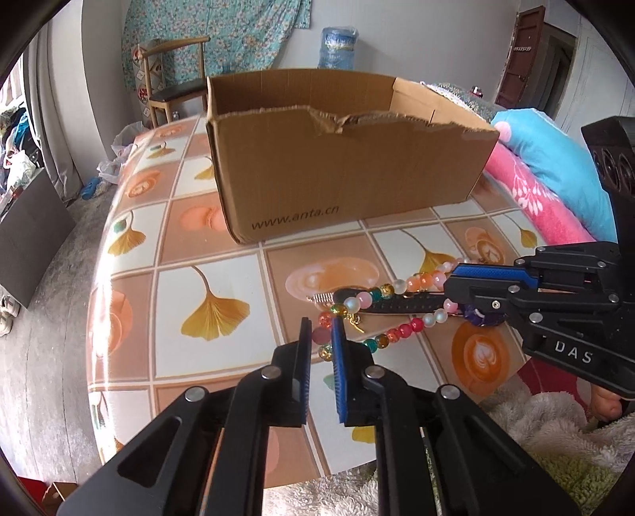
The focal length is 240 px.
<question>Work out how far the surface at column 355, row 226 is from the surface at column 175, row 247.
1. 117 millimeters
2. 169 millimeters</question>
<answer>2</answer>
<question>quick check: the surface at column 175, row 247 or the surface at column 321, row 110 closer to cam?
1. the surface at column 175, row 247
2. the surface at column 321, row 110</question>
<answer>1</answer>
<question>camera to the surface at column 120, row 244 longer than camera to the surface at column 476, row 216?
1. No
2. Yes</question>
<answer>1</answer>
